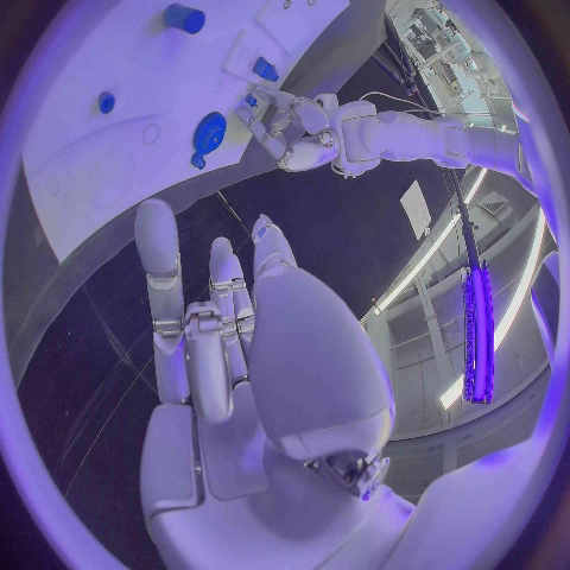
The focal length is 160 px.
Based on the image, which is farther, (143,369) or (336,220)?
(336,220)

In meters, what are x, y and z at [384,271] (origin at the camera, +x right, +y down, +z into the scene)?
(0.764, -0.080, 1.028)

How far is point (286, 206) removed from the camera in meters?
1.006

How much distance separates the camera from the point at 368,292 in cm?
108.4

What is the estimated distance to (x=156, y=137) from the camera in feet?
0.425

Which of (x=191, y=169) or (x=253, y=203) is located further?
(x=253, y=203)

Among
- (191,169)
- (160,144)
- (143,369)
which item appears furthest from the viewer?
(143,369)

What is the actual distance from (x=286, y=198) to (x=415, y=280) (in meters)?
2.550

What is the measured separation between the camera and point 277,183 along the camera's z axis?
94.6 centimetres

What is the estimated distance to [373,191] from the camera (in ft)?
2.925

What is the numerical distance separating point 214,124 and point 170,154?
2.91 inches

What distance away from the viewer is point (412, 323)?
2250 mm

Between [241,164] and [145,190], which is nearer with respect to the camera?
[145,190]

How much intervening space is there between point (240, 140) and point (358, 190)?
0.882 metres

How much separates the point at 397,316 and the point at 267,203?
2824mm

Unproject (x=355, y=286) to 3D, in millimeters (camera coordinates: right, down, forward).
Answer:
(551, 10, 1087)

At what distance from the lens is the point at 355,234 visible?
3.252 ft

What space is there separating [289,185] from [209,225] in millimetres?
522

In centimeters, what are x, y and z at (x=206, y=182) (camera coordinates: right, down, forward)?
(-16.2, -18.4, 31.3)

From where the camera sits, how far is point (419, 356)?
6.252 ft

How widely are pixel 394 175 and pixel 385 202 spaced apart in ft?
0.575

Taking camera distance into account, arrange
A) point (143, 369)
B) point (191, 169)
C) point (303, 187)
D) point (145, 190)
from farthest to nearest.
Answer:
1. point (303, 187)
2. point (143, 369)
3. point (191, 169)
4. point (145, 190)

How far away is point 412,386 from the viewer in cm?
176.2
